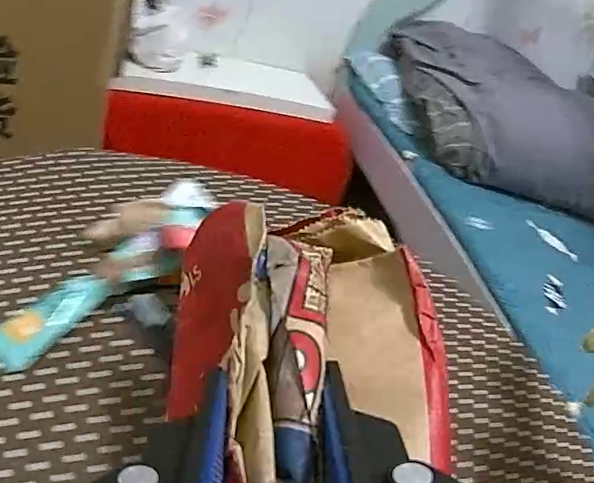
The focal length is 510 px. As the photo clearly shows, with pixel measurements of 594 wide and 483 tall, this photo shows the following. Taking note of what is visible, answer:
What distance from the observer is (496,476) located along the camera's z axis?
0.250m

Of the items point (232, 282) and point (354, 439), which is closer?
point (354, 439)

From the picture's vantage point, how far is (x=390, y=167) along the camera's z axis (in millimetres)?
1385

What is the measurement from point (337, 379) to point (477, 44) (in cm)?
168.9

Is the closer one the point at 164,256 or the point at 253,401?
the point at 253,401

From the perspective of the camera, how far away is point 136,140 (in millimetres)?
1335

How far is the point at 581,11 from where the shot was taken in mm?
1730

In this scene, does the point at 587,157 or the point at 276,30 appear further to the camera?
the point at 276,30

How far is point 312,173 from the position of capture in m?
1.562

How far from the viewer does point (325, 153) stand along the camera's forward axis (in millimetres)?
1524

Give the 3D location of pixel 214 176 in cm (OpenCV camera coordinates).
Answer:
(-6.6, -5.3, 40.0)

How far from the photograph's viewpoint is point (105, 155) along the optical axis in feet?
1.217

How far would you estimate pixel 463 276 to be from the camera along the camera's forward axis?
1.048 metres

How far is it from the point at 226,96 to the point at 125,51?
1.057 ft

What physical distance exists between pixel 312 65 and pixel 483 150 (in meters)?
0.740

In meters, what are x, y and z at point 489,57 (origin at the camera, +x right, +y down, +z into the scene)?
(0.637, -0.602, 1.500)

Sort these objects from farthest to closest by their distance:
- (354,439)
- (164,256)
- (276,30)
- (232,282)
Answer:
(276,30)
(164,256)
(232,282)
(354,439)

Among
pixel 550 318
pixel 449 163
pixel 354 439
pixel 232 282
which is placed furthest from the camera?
pixel 449 163

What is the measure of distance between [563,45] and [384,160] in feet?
3.780

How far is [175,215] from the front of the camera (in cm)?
29.0

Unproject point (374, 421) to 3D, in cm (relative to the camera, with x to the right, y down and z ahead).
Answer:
(1.6, 3.6, 9.5)

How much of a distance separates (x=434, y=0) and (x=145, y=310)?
1703 millimetres

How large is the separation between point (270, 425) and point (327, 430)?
1.5 cm
